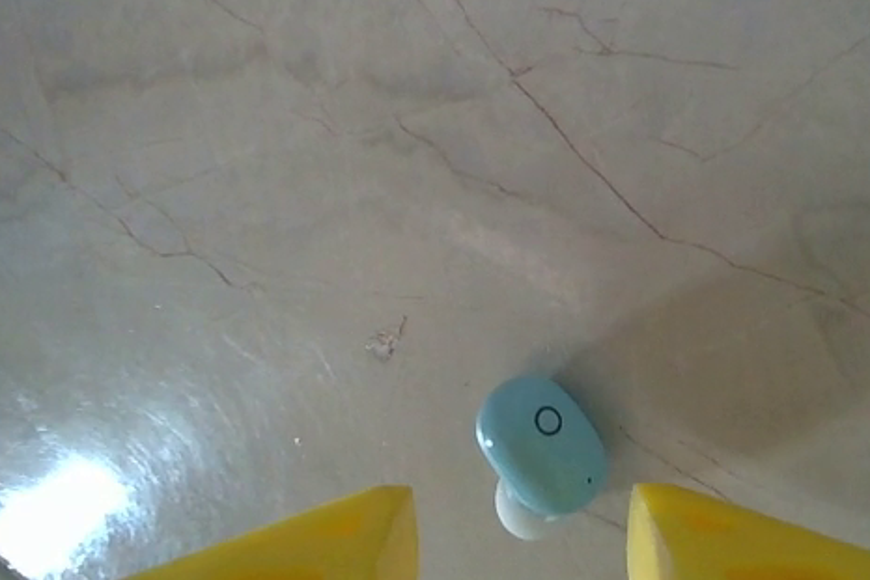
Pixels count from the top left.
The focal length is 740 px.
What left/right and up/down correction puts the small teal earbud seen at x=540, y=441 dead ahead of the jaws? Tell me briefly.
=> Go 0.3 cm to the right and 0.1 cm up.
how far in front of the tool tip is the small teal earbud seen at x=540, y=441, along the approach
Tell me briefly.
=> It's 1.4 cm.
